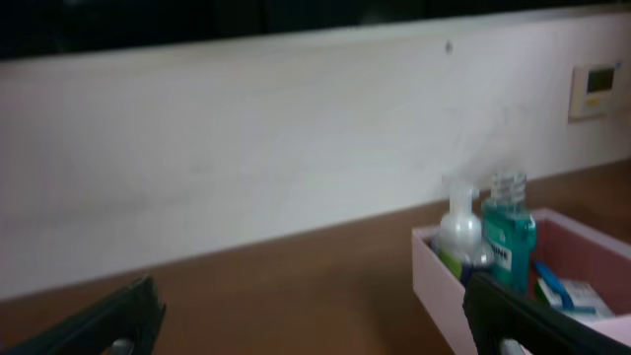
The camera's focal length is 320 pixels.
Centering the tool tip on the container at (586, 256) calls for a sideways translation of 12.8 inches right.
